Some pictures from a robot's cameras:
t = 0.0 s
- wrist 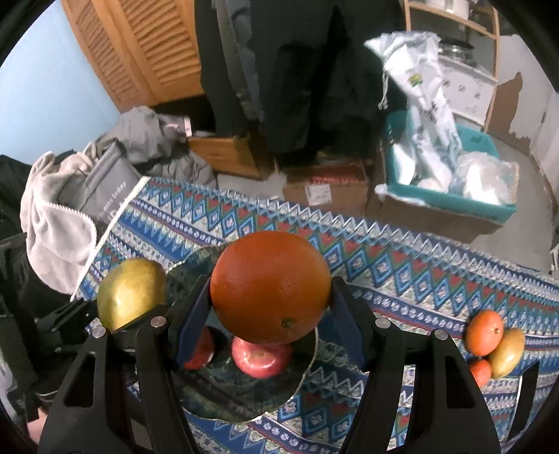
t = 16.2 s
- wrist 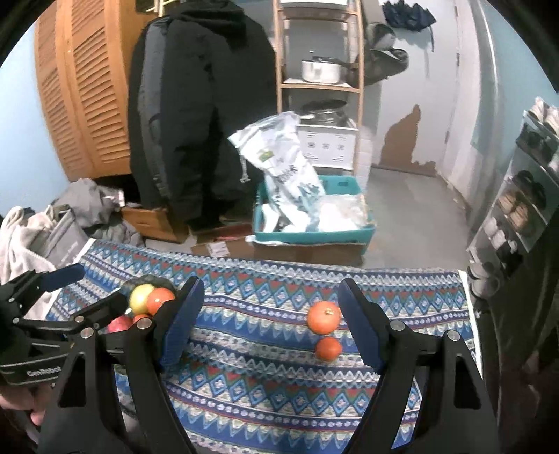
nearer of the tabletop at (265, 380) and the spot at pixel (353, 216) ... The tabletop at (265, 380).
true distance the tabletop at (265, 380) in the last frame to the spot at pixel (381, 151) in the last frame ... 168 cm.
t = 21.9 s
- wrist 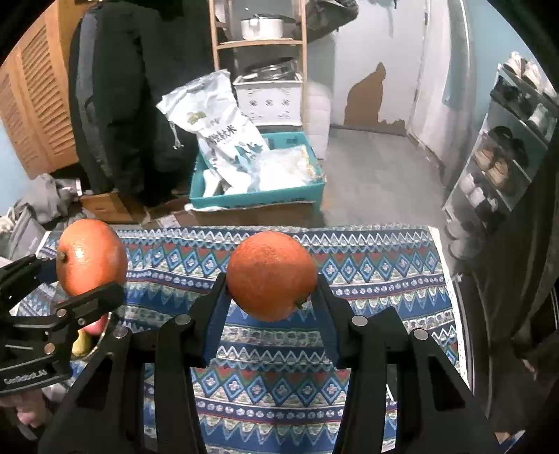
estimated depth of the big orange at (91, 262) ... 10 cm.
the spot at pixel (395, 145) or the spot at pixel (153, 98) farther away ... The spot at pixel (395, 145).
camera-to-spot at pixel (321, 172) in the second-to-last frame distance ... 79 cm.
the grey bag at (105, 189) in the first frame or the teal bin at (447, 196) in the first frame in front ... The teal bin.
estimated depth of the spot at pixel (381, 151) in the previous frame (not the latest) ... 146 cm.
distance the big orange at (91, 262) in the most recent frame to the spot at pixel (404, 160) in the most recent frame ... 159 cm.
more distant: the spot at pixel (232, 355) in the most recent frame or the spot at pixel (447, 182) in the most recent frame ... The spot at pixel (447, 182) in the most recent frame.
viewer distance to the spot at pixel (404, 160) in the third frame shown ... 122 cm.
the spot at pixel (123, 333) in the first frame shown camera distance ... 7 cm.
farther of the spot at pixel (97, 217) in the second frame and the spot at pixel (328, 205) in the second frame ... The spot at pixel (97, 217) in the second frame.
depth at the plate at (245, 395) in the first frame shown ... 22 cm.
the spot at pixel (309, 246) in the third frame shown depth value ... 38 cm.
